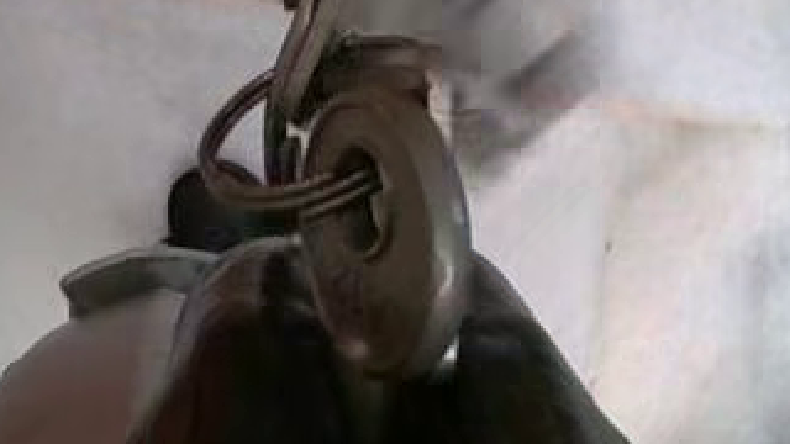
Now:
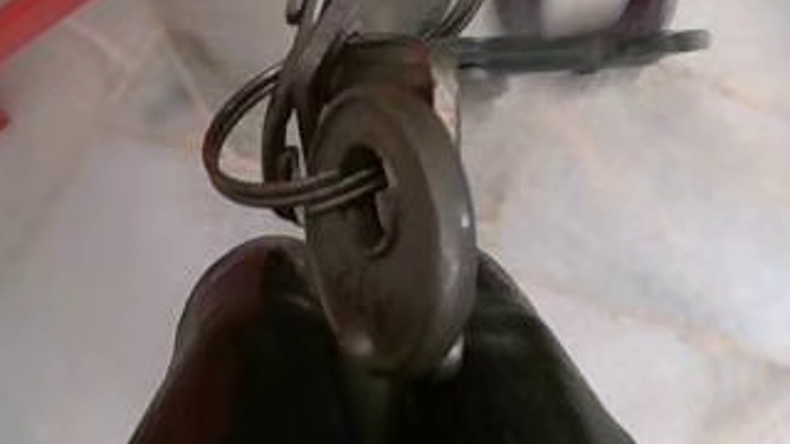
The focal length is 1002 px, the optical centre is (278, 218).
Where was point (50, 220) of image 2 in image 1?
out of view
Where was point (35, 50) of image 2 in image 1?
out of view
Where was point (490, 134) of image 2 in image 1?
out of view
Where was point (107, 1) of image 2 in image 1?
out of view
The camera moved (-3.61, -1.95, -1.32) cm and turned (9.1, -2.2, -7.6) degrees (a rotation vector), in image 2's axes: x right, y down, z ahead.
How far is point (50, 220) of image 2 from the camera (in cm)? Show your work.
Same point in image 1: out of view, so can't triangulate
Depth by eye ~ 66.8 cm
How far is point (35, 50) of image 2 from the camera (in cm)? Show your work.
Same point in image 1: out of view, so can't triangulate
Depth by eye ~ 66.0 cm
